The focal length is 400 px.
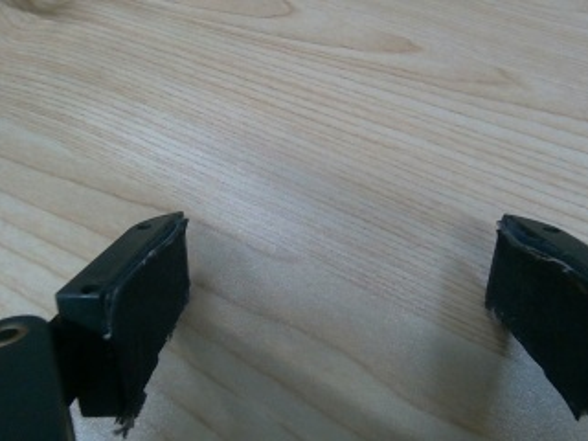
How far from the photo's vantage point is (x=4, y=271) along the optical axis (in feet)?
0.355

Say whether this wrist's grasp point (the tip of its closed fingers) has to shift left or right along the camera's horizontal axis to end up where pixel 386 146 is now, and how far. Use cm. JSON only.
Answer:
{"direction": "right", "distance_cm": 1.9}

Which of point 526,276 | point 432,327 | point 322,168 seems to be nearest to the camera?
point 526,276

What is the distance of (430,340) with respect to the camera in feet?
0.321

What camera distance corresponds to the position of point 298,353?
0.097 meters

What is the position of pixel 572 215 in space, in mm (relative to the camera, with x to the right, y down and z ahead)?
(80, -1, 113)

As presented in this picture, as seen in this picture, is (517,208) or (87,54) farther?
(87,54)

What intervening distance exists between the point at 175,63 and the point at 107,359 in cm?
11.3

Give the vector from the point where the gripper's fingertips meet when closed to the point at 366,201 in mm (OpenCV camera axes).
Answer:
(11, -12, 4)

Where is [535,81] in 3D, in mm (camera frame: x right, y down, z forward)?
(84, -48, 137)

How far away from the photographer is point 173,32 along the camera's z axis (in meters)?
0.151

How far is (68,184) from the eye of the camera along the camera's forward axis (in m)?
0.120

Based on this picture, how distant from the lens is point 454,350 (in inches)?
3.81

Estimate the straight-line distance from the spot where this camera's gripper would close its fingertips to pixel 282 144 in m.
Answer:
0.036

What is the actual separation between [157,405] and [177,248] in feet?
0.125

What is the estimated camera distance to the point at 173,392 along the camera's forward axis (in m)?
0.094

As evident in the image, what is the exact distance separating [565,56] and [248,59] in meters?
0.114

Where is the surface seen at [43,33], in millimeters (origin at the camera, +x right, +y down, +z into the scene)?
(-95, -71, 152)

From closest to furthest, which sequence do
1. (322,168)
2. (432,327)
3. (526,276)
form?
(526,276), (432,327), (322,168)

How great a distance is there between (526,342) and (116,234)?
10.3 cm

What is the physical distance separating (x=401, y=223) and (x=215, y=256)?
53mm

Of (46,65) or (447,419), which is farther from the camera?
(46,65)

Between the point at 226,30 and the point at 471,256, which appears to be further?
the point at 226,30

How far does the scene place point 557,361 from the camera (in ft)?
0.226

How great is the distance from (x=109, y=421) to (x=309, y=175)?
0.079m

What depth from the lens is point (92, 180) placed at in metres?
0.121

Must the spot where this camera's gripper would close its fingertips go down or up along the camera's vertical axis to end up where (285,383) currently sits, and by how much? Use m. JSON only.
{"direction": "down", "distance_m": 0.032}
